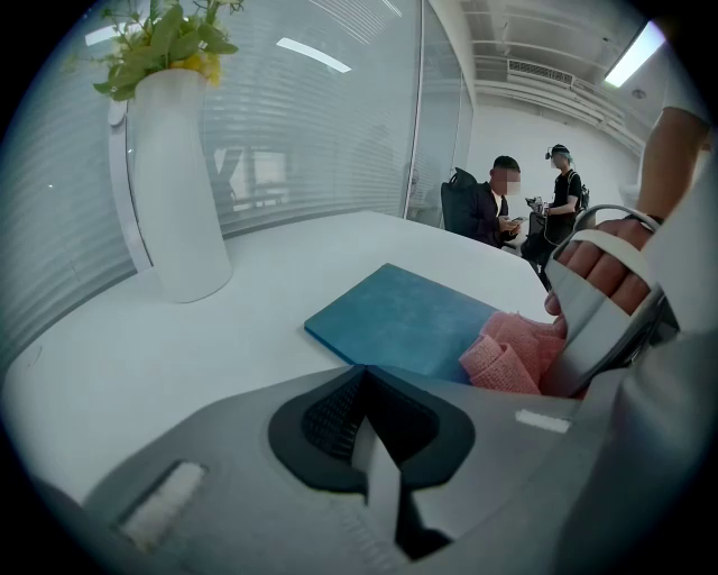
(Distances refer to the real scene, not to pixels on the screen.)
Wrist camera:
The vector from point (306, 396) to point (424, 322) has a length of 12.4 cm.
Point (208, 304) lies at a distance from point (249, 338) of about 8.0 cm.
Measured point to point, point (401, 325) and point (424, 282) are 9.1 cm apart.
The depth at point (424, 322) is 15.4 cm.
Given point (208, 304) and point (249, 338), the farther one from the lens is point (208, 304).
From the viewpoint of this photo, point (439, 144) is 103.4 cm away.
